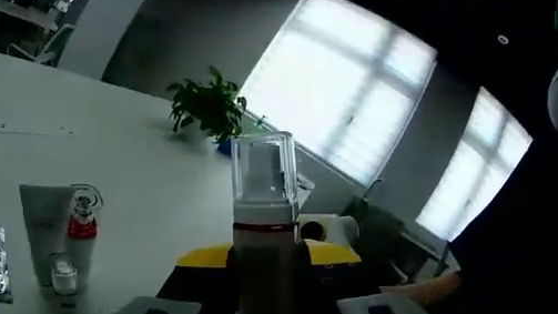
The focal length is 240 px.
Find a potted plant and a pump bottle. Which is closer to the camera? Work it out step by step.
Potted plant: at (205, 107), depth ≈ 100.4 cm
Pump bottle: at (264, 235), depth ≈ 9.3 cm
Depths: 9.3 < 100.4
Closer: pump bottle
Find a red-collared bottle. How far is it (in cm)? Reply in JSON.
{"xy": [83, 222], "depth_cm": 18.2}
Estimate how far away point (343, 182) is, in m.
2.315
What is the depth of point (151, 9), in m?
3.125
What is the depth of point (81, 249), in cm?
17.9
